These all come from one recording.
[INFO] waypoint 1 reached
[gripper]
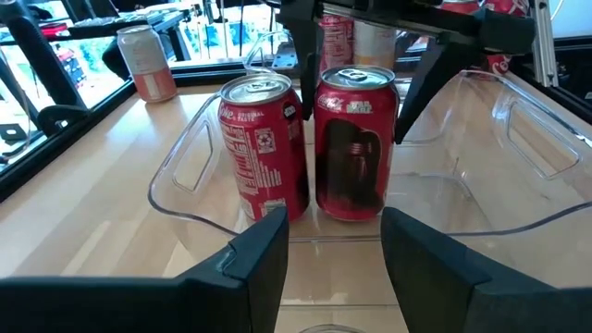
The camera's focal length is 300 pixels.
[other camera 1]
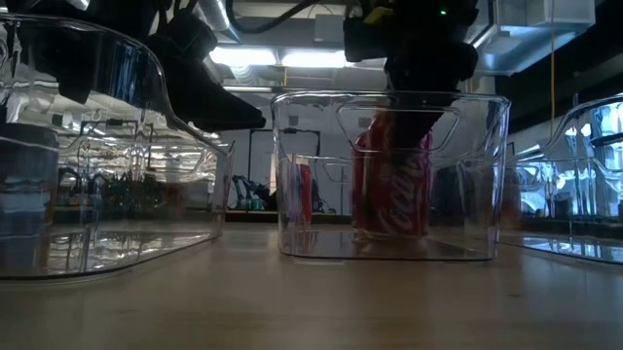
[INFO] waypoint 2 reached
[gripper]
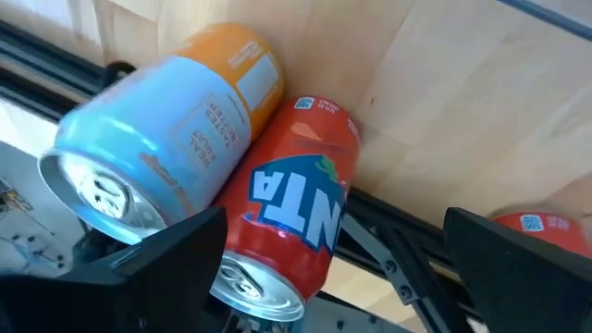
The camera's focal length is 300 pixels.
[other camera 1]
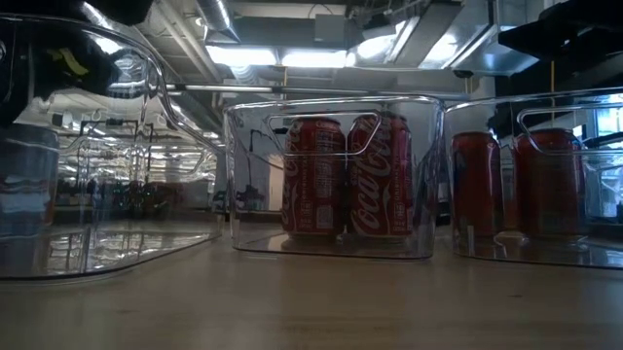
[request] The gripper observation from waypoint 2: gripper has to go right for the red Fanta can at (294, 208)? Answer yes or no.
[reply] no
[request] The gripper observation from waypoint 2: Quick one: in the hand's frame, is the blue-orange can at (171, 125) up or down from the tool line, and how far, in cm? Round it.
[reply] 3 cm up
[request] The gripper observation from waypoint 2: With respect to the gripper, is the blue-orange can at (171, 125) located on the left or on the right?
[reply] left
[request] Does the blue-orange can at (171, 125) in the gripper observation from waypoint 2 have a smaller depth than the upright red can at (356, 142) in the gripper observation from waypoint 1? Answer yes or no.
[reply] yes
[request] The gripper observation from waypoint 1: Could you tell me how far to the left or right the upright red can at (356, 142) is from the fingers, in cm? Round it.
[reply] 3 cm right
